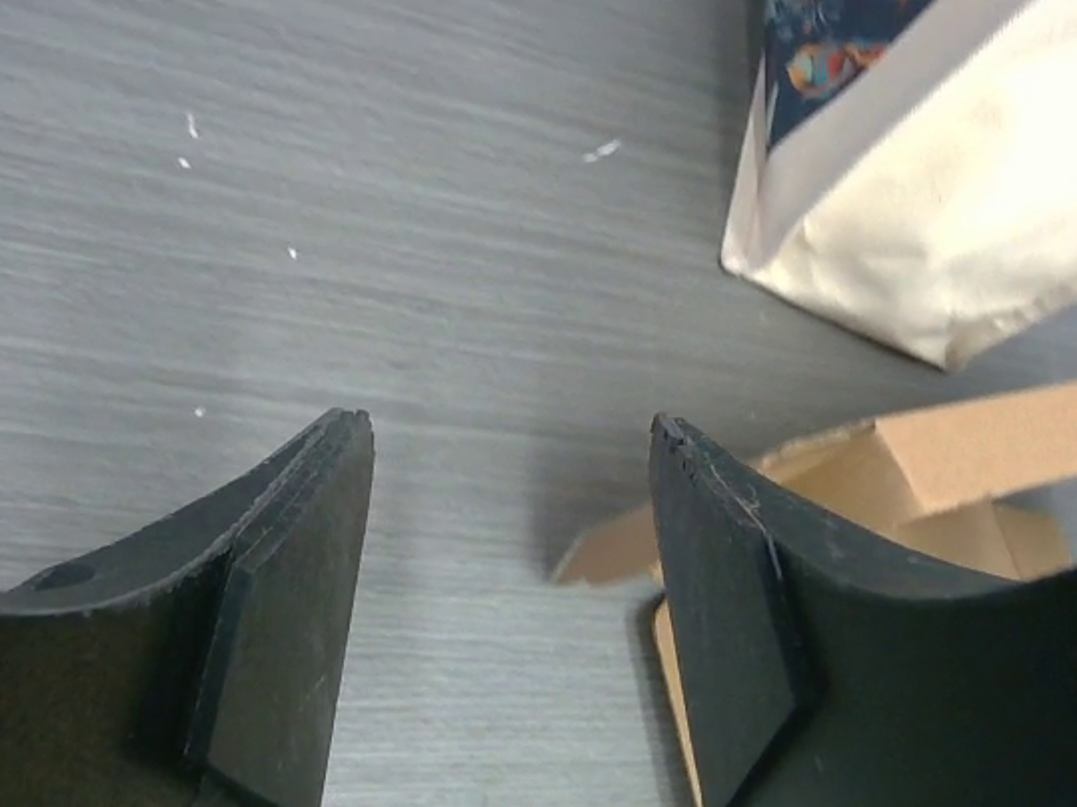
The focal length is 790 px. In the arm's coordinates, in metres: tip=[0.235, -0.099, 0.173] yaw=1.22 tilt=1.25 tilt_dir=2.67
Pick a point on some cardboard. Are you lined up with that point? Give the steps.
Cardboard: pixel (914, 476)
Spot straight below the gripper: (370, 531)
Offset right in the picture ~ 0.123 m
Offset up in the picture ~ 0.004 m
Picture right, in the arm's axes = (cos(yaw), sin(yaw)) = (cos(1.22), sin(1.22)) = (0.344, 0.939)
Picture up, in the arm's axes = (-sin(yaw), cos(yaw)) = (-0.939, 0.344)
Move = offset right * picture right + offset up * picture up = 0.123 * (0.344, 0.939) + 0.004 * (-0.939, 0.344) = (0.039, 0.117) m
Goal = tip + move = (0.235, -0.099) + (0.039, 0.117) = (0.274, 0.018) m
Length of the move = sqrt(0.039**2 + 0.117**2) = 0.123 m
Lined up (within 0.02 m)? 0.123 >= 0.02, so no
